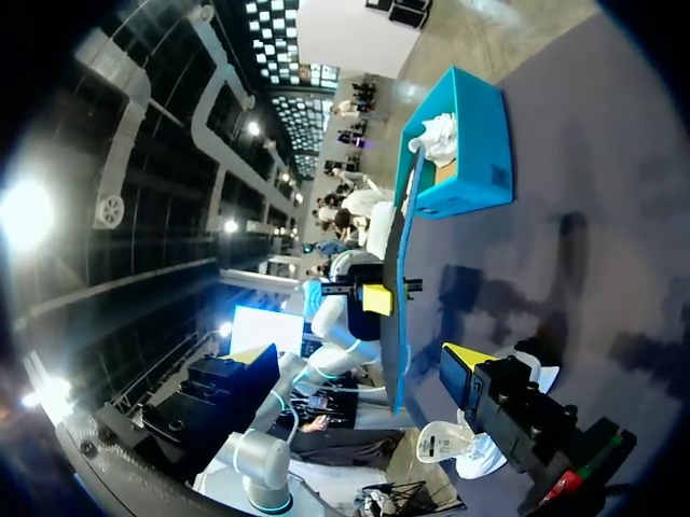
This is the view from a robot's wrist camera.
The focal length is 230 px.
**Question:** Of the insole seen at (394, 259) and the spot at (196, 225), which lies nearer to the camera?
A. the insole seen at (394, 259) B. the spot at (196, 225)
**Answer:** A.

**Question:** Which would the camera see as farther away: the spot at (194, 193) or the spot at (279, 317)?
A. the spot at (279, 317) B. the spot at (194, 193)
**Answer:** B.

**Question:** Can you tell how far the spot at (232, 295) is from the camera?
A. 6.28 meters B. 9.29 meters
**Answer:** A.

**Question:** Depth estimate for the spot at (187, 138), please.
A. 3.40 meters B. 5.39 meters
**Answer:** A.

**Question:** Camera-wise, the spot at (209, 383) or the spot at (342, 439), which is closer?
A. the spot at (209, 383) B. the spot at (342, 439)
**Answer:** A.

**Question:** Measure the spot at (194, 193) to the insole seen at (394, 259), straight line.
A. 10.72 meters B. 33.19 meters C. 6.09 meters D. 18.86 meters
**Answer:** C.

